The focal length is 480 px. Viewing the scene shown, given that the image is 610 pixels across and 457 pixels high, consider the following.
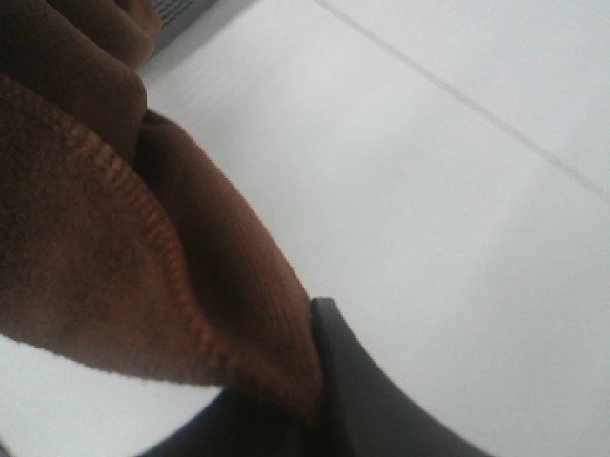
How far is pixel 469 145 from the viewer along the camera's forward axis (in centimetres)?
53.0

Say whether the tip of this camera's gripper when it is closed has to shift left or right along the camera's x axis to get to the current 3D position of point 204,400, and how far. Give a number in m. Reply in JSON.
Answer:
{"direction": "left", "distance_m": 0.092}

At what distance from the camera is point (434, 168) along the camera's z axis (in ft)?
1.71

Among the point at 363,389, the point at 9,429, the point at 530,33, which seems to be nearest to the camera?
the point at 363,389

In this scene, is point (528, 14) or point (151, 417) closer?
point (151, 417)

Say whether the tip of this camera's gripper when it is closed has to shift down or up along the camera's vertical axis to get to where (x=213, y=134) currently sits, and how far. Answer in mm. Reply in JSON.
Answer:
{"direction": "up", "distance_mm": 118}

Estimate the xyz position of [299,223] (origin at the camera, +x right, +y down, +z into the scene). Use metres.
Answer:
(-0.006, 0.012, 0.498)

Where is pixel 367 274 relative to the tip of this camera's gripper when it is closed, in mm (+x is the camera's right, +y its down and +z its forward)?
(62, 32, 359)

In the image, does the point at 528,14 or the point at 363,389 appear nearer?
the point at 363,389

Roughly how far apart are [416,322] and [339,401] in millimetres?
408

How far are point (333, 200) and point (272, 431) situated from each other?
445 millimetres

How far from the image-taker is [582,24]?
57.9 centimetres

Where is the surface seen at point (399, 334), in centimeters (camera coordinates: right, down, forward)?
(9.1, 11.8, 45.9)

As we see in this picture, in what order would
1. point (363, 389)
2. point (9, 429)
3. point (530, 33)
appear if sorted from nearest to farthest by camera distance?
point (363, 389) → point (9, 429) → point (530, 33)

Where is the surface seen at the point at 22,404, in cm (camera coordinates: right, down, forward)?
(-25.7, 17.5, 43.7)

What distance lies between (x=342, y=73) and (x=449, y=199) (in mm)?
193

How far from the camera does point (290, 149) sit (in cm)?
52.8

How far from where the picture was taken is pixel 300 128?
53.8 centimetres

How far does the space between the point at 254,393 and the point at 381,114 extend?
49.6cm

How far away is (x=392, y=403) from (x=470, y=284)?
0.43 m

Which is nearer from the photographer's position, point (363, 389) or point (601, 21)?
point (363, 389)

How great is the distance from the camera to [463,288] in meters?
0.48

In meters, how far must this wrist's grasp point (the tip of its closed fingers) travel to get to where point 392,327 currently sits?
0.36

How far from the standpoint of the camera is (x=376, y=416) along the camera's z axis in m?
0.07

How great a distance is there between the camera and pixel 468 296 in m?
0.47

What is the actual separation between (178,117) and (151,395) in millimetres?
294

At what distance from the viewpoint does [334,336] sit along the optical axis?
0.315 feet
